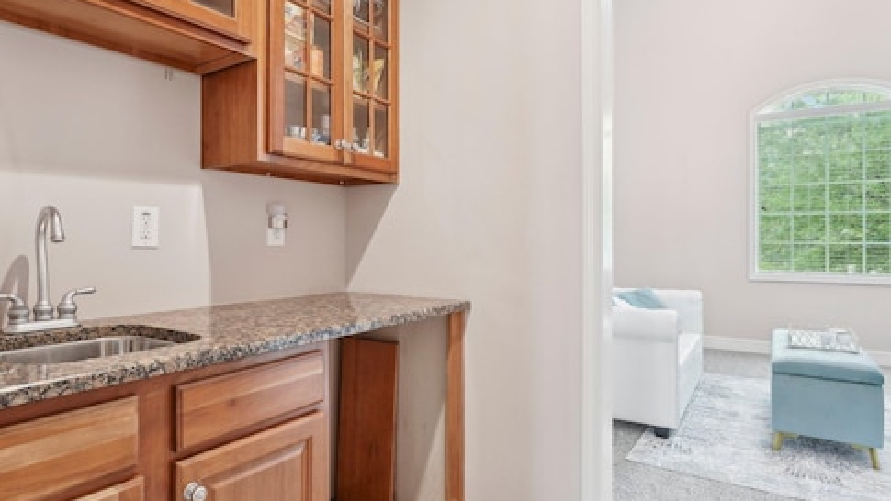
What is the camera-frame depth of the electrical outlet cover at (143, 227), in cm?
161.4
